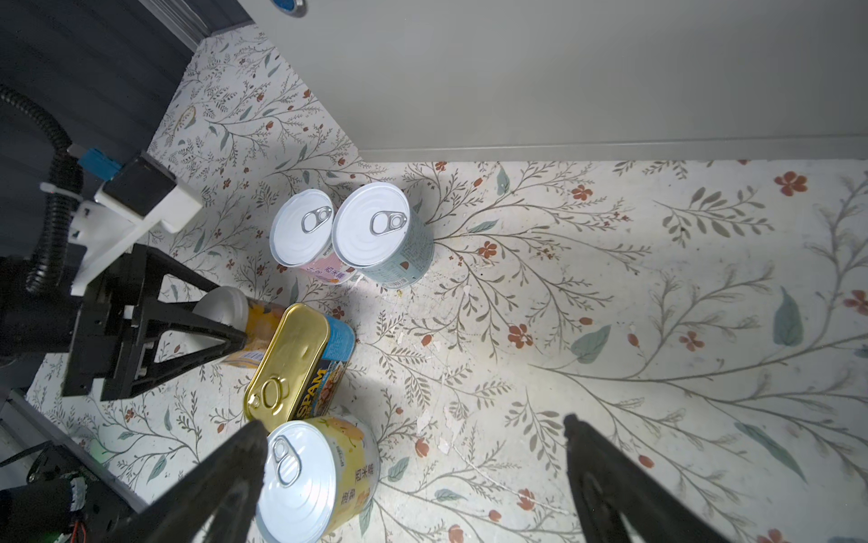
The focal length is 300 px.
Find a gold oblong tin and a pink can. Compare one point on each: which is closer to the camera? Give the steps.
Gold oblong tin: pixel (275, 389), depth ≈ 25.9 cm
Pink can: pixel (299, 238), depth ≈ 28.6 cm
Comparison: 25.9 < 28.6
Closer to the camera: gold oblong tin
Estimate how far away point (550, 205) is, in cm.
26.7
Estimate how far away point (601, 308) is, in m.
0.229
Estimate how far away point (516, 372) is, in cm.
23.7
